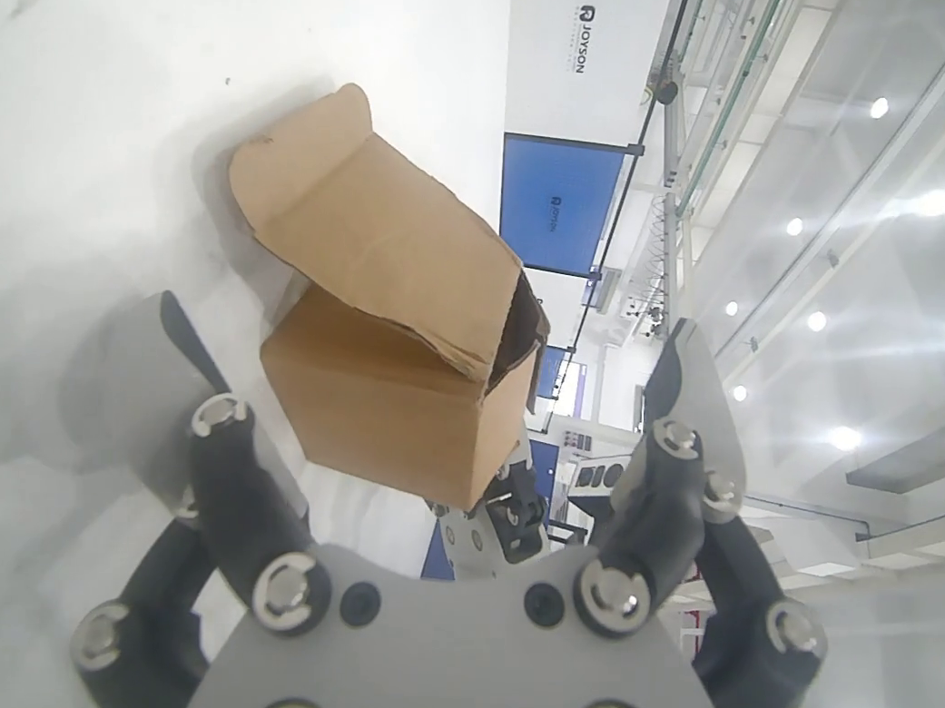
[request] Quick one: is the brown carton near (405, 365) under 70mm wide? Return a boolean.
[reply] false
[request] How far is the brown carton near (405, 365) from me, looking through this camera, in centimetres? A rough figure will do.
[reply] Its depth is about 14cm.
